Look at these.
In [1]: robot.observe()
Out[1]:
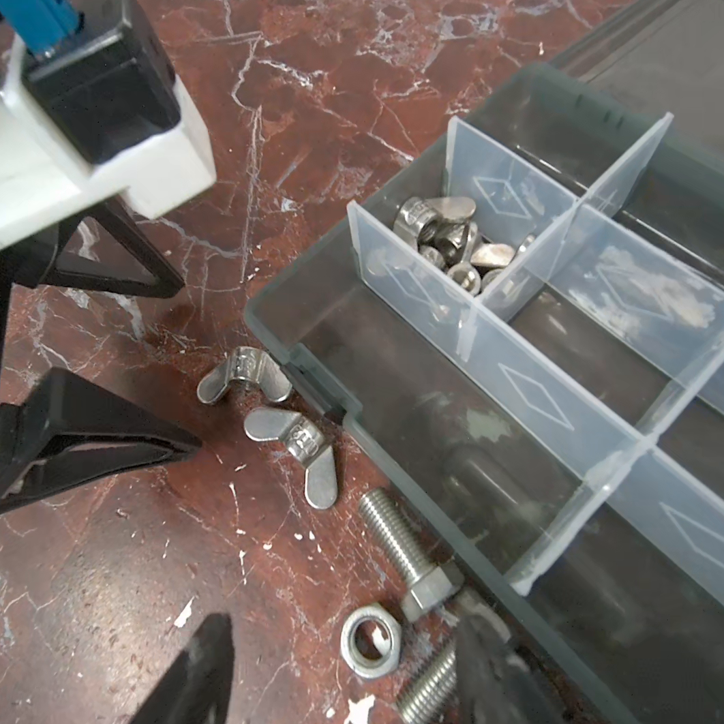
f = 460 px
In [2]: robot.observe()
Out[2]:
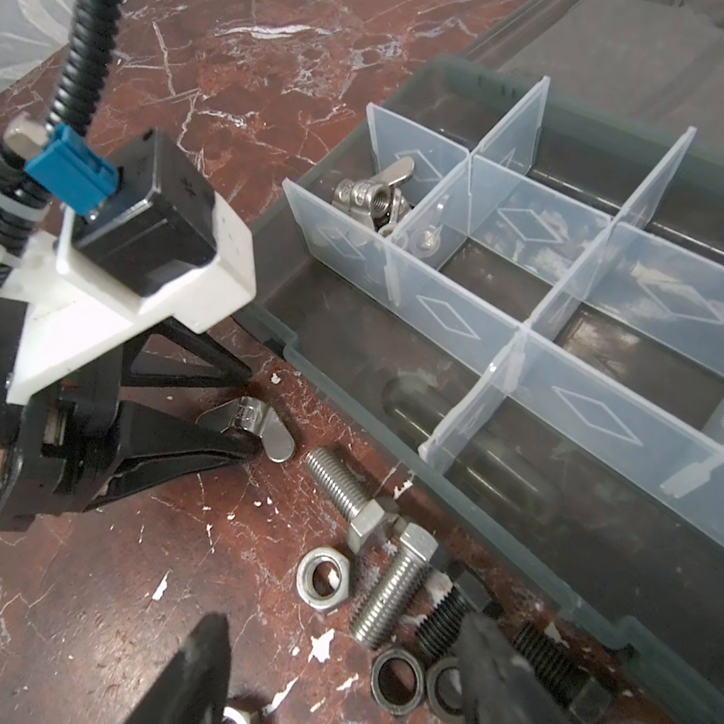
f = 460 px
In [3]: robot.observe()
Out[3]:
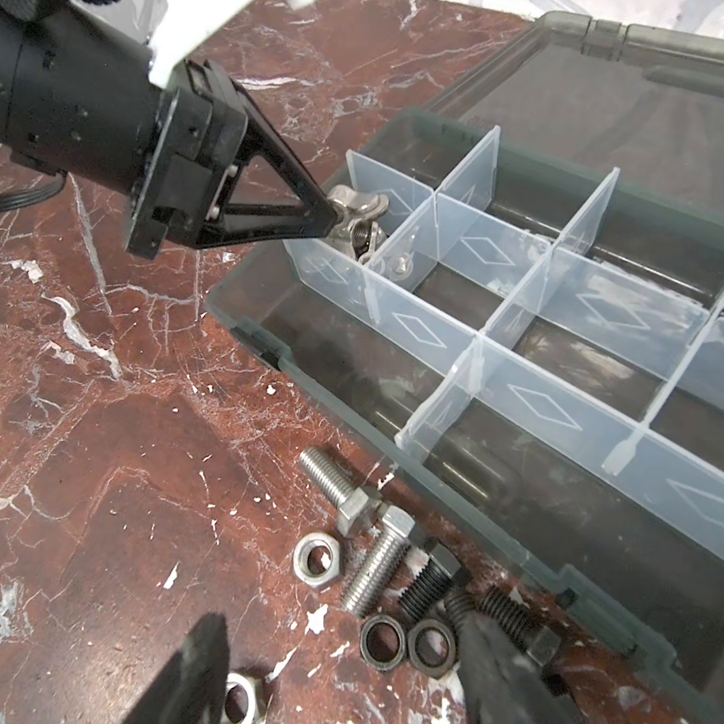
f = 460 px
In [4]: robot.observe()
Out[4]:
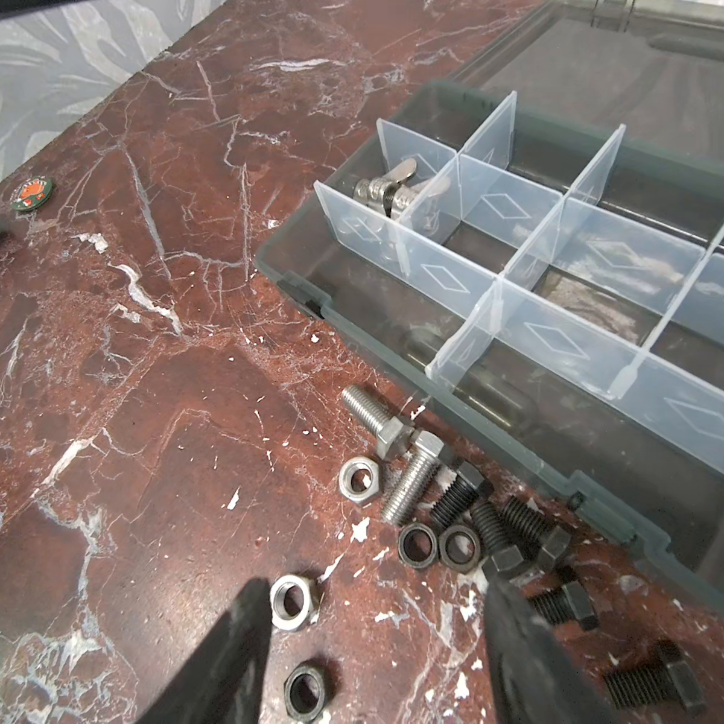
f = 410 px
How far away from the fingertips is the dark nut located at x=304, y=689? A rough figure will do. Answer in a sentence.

I'd put it at 149mm.

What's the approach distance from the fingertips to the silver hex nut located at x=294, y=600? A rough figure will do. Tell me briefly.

83mm ahead.

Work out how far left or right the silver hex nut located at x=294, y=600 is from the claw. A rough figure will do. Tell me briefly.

Roughly 41mm left.

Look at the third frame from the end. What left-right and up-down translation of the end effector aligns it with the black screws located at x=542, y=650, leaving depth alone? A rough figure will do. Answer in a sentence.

Slide 76mm right and 74mm down.

